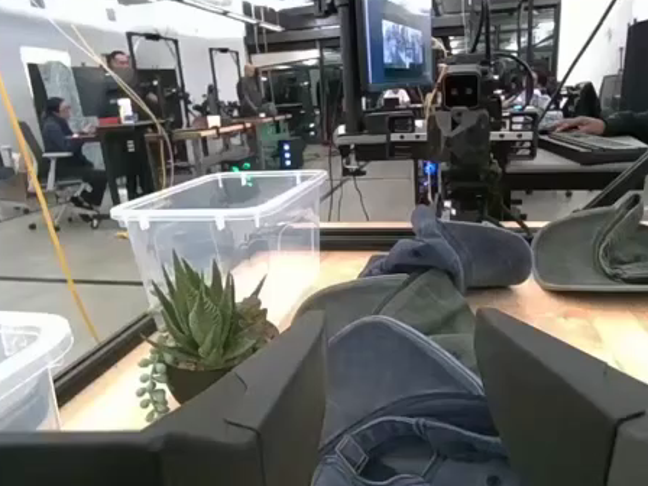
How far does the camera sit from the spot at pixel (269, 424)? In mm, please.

63

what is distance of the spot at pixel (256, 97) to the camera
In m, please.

5.772

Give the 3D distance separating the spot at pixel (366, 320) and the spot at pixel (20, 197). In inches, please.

256.3

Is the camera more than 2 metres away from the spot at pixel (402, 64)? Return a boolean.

false

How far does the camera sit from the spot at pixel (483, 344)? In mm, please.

97

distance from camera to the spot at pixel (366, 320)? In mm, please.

357

